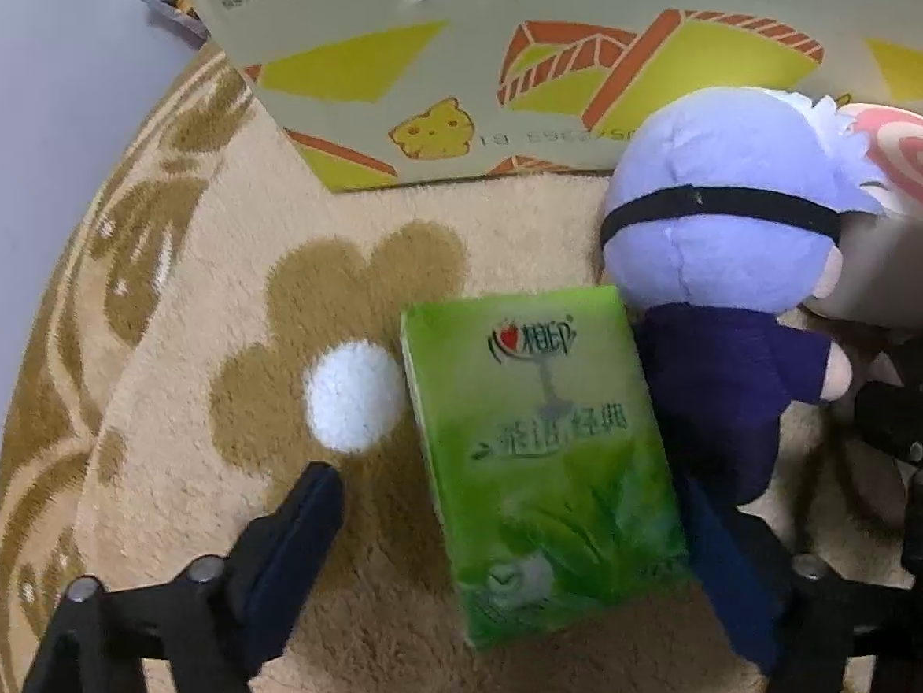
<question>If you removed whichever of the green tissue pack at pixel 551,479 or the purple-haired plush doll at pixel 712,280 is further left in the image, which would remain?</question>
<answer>the purple-haired plush doll</answer>
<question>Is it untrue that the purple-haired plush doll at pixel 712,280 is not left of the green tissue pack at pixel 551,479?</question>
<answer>no</answer>
